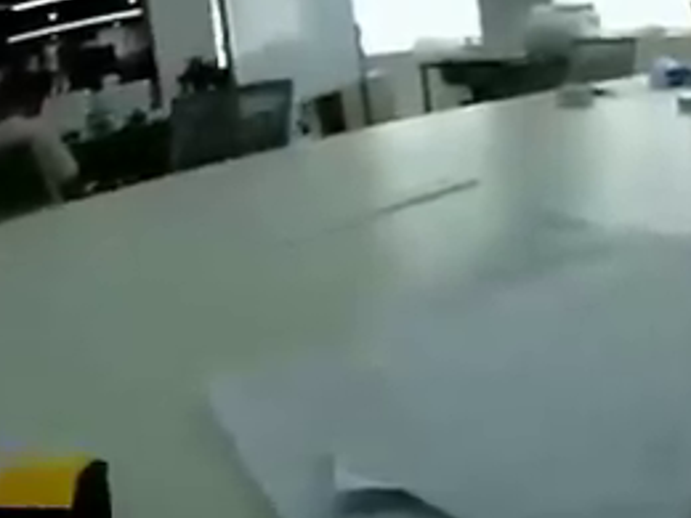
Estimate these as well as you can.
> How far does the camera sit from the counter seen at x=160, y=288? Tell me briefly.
In camera coordinates, the counter seen at x=160, y=288 has a depth of 532mm.
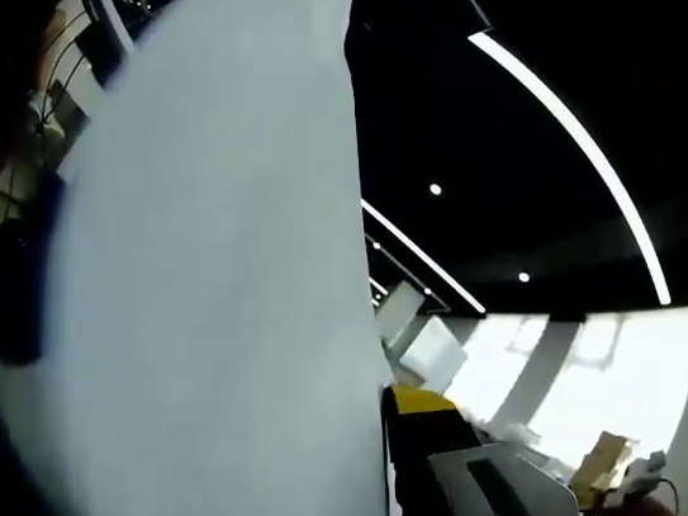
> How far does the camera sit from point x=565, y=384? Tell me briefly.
In camera coordinates, point x=565, y=384 has a depth of 1952mm.
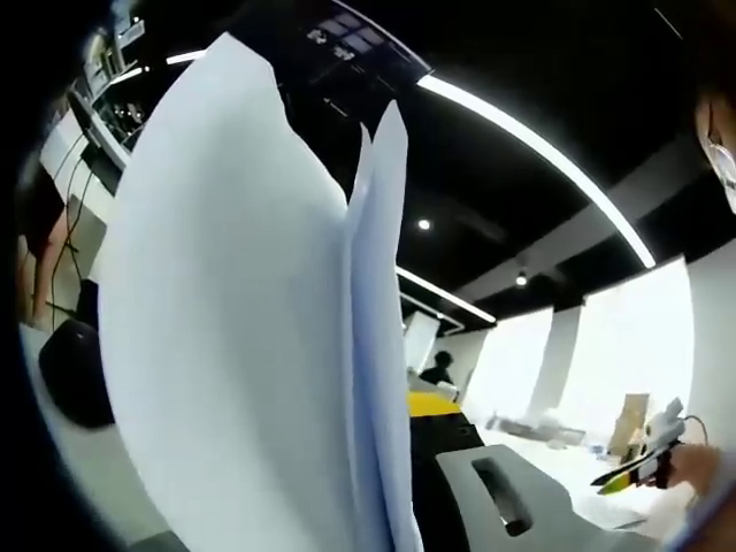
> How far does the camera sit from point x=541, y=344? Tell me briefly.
In camera coordinates, point x=541, y=344 has a depth of 3137mm.
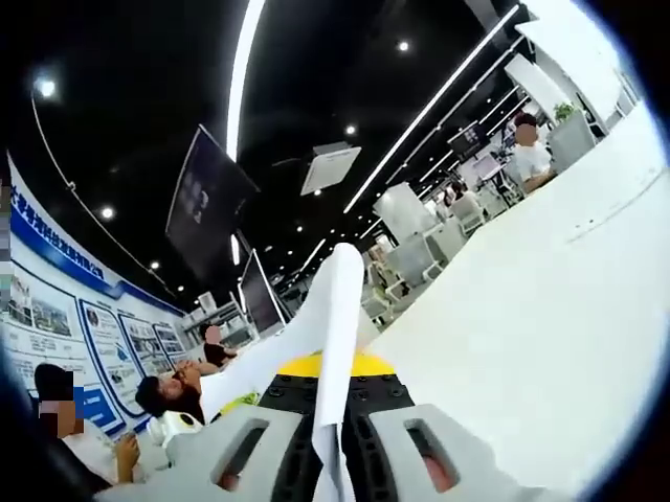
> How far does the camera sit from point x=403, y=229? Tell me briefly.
In camera coordinates, point x=403, y=229 has a depth of 5157mm.
